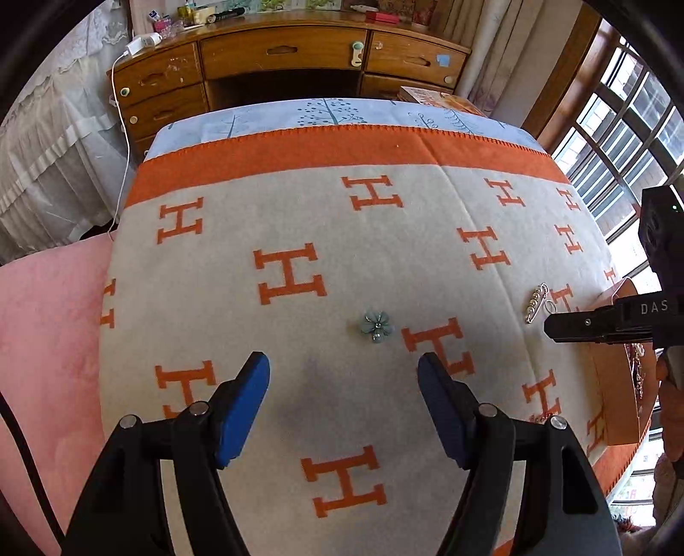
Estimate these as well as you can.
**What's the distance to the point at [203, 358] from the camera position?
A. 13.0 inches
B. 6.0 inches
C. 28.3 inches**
B

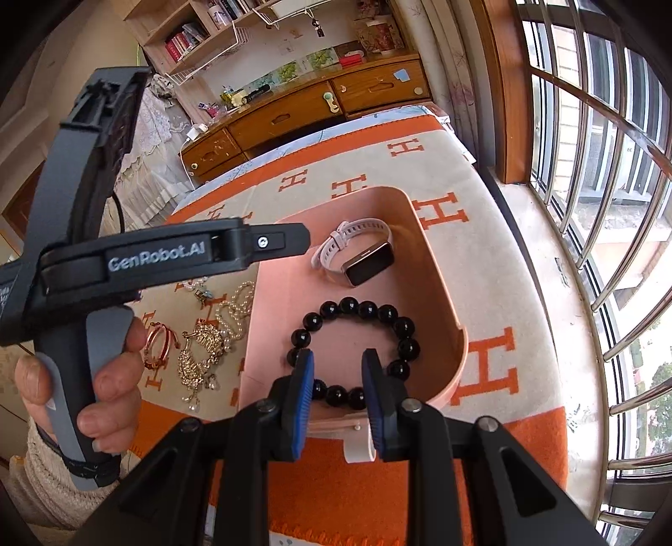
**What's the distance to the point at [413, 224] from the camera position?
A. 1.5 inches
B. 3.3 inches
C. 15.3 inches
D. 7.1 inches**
D

